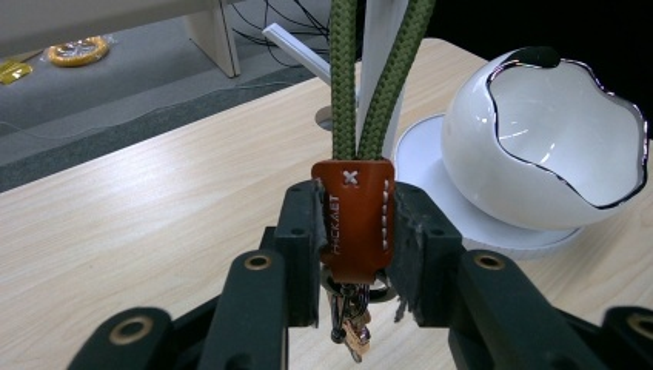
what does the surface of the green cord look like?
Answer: a braided, woven texture
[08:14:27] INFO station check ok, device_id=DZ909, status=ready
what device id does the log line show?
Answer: DZ909
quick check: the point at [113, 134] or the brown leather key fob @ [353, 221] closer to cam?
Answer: The brown leather key fob @ [353, 221].
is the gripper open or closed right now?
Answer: it's closed on a brown leather piece with a green cord.
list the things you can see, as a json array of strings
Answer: ["gripper", "keychain with green cord", "white bowl with wavy rim", "round white base", "wooden table", "black cables", "yellow ring-shaped item"]
